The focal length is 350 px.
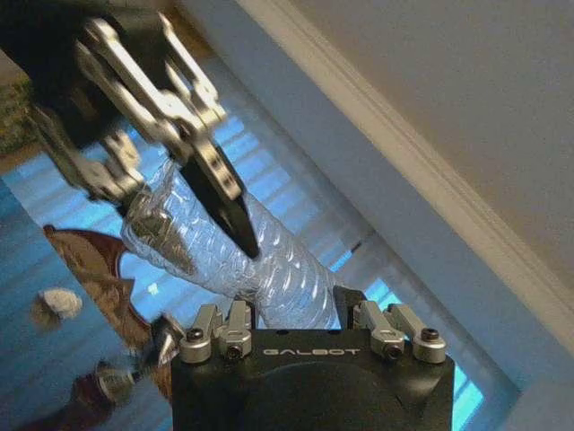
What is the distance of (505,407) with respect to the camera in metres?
2.588

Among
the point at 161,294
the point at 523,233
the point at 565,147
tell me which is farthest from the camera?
the point at 161,294

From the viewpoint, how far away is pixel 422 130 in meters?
1.997

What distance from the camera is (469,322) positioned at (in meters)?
2.385

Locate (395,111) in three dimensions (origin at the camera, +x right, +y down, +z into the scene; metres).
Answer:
(0.667, -0.630, 2.062)

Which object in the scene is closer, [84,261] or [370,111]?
[84,261]

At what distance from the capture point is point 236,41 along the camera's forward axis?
2505 mm

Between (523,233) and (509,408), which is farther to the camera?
(509,408)

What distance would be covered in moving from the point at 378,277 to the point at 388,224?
525 millimetres

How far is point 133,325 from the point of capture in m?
1.623

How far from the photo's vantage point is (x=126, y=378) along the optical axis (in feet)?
1.198

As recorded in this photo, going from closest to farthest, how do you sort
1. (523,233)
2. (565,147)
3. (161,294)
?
(565,147) < (523,233) < (161,294)

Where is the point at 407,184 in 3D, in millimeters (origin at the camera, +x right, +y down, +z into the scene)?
(716, -195, 2011)

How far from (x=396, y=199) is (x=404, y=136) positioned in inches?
15.37

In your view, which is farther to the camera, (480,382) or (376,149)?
(480,382)

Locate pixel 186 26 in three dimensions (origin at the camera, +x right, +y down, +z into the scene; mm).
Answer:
(-810, -1621, 2936)

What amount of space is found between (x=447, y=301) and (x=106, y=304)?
2.137 meters

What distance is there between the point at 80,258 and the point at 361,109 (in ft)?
5.557

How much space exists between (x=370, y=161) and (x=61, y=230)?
5.775 ft

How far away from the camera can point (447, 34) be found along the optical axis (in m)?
1.565

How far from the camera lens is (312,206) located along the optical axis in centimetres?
281.0

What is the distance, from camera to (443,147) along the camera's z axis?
6.445 feet

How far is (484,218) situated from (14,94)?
8.609 feet
